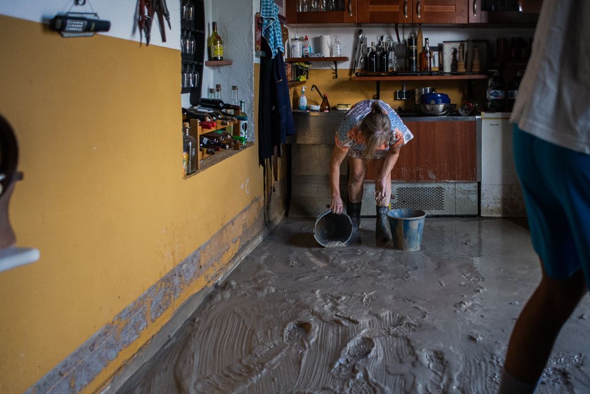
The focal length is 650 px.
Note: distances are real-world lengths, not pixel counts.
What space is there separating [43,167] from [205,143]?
1840 millimetres

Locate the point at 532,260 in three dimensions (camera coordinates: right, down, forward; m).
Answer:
(1.45, 0.39, 3.95)

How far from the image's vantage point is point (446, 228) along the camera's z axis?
496 centimetres

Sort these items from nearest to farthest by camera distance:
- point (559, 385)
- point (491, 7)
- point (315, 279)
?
point (559, 385)
point (315, 279)
point (491, 7)

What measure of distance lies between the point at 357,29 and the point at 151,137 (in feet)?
12.5

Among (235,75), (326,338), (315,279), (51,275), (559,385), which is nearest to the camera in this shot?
(51,275)

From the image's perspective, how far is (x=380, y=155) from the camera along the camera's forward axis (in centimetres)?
475

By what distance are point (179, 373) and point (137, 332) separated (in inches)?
9.8

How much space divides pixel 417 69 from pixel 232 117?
2373mm

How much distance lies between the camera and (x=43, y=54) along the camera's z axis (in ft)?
5.92

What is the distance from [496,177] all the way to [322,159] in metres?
1.46

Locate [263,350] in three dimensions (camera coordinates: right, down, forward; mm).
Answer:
(-128, 615, 2578)

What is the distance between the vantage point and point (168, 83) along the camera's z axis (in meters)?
2.88

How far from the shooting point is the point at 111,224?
2.26 meters

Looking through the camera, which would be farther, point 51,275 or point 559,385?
point 559,385

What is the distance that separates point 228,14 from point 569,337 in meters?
2.94

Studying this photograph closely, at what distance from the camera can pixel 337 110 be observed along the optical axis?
5.85 meters

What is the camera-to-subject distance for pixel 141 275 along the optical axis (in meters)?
2.52

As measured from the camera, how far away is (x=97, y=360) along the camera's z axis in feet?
7.12

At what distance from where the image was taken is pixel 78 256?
202cm

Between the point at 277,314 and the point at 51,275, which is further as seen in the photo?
the point at 277,314

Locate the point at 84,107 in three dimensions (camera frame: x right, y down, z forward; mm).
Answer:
(-670, -284, 2056)

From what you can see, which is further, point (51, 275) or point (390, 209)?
point (390, 209)
